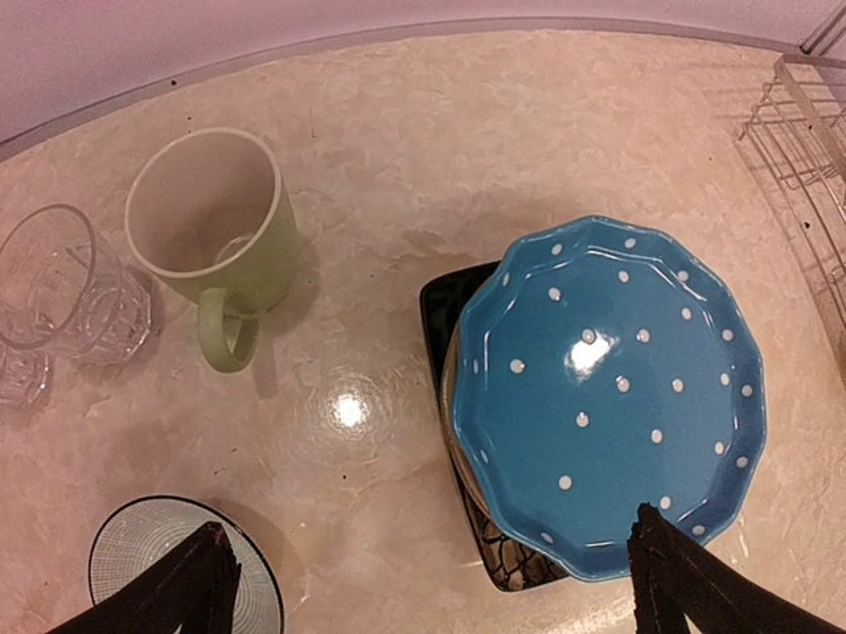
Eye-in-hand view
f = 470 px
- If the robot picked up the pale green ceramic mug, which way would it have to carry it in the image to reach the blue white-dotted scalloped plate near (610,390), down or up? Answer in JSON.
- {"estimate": "down"}
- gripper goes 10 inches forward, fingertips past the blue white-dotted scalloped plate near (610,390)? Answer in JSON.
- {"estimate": true}
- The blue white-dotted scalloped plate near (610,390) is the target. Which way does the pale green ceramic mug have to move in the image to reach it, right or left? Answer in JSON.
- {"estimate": "right"}
